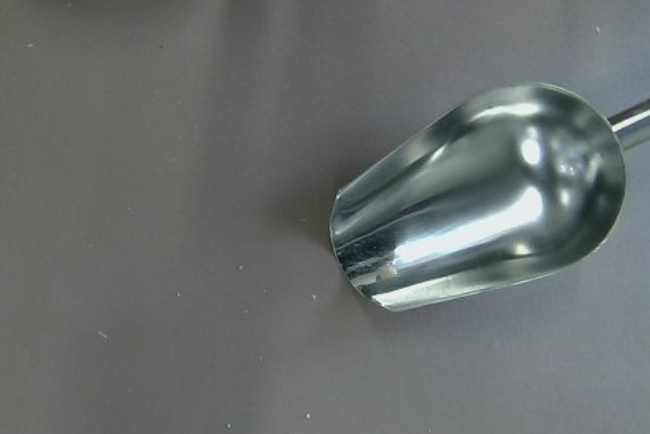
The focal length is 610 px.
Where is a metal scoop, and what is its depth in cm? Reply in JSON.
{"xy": [505, 191], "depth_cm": 31.8}
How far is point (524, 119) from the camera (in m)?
0.319
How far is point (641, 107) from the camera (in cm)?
34.9
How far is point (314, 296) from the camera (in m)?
0.340
